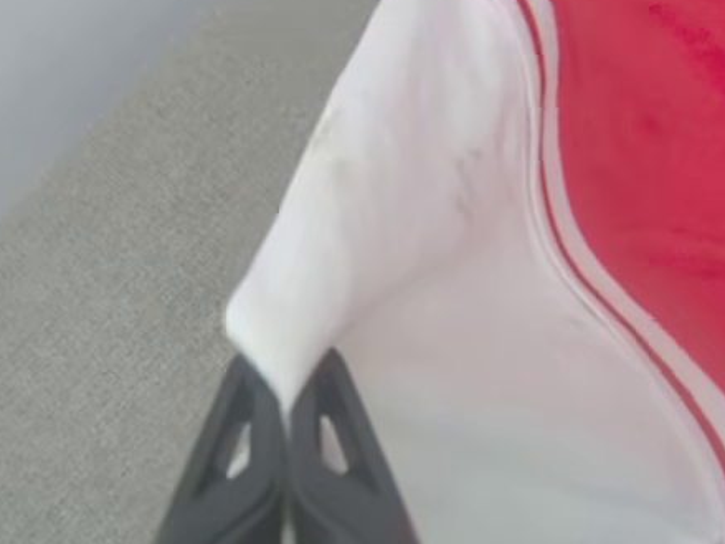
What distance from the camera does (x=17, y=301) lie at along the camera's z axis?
14.06 inches

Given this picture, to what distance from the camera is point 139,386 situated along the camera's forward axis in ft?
1.046

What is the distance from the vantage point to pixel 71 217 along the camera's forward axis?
0.370m

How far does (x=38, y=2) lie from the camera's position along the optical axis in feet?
1.579

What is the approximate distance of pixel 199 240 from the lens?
1.119ft

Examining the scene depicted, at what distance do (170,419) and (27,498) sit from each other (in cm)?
6.9

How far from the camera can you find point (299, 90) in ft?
1.185

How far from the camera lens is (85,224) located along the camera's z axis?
36.5cm

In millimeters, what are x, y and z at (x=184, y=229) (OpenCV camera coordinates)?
(-78, -19, 346)

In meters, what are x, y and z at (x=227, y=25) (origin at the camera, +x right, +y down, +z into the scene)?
(-0.066, -0.120, 0.394)

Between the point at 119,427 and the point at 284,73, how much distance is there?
172mm

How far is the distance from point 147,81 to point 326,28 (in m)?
0.093

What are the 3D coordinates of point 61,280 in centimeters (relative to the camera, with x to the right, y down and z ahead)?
(-13.5, 0.4, 35.4)

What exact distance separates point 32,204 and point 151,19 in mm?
215

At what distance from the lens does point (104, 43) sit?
53.2 cm

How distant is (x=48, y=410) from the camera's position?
32.6cm
